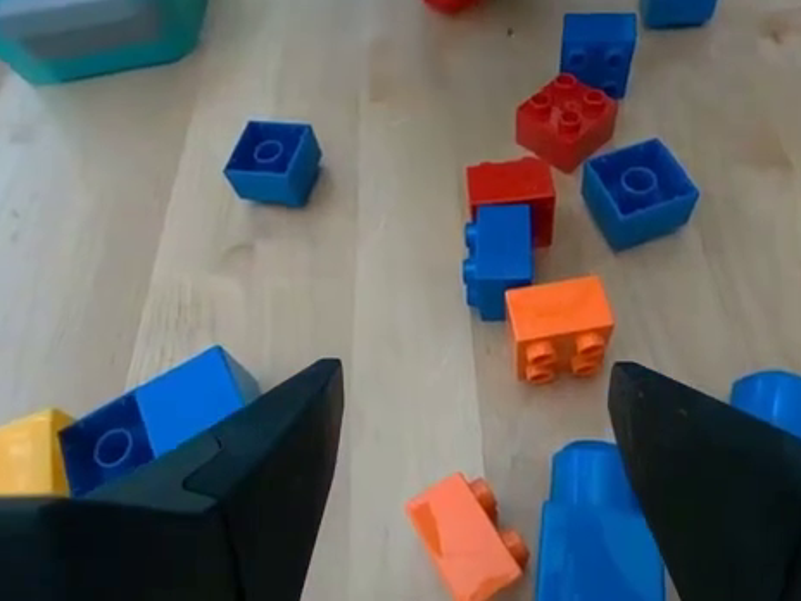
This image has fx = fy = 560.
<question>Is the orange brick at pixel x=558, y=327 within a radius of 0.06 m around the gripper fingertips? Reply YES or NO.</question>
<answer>NO</answer>
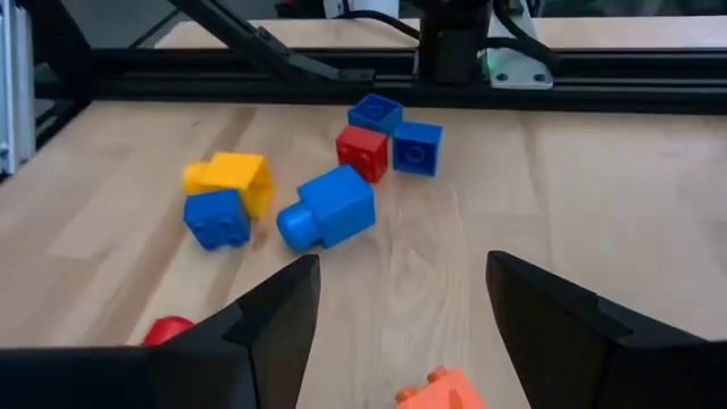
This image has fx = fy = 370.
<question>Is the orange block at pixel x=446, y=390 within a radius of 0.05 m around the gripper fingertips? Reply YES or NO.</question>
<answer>NO</answer>
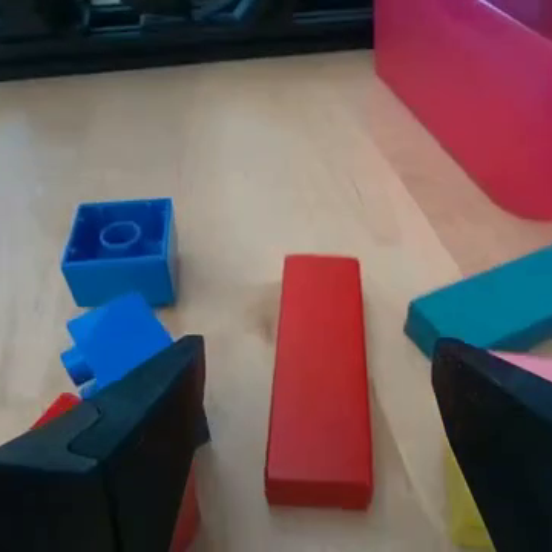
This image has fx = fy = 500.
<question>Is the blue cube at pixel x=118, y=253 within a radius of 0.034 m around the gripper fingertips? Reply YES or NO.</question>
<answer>NO</answer>
